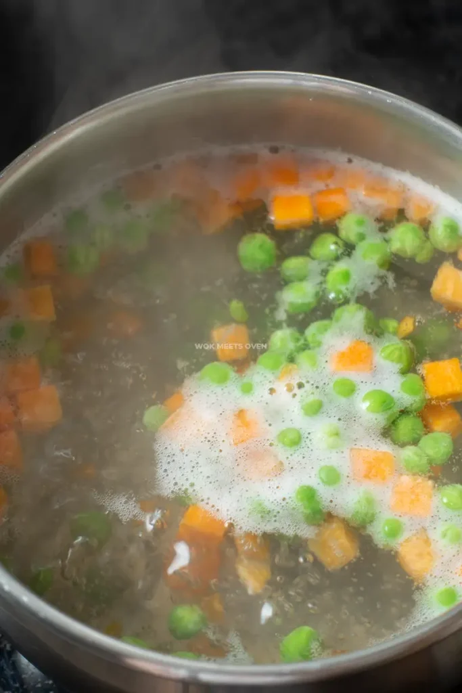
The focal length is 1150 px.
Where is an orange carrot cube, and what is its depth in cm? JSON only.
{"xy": [38, 408], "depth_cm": 27.2}
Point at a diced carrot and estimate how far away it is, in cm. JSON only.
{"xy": [335, 544], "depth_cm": 25.4}
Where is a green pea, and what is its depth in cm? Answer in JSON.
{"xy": [299, 645], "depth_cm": 23.7}
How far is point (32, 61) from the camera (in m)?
0.333
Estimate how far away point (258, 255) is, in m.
0.296
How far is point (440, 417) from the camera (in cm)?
27.4
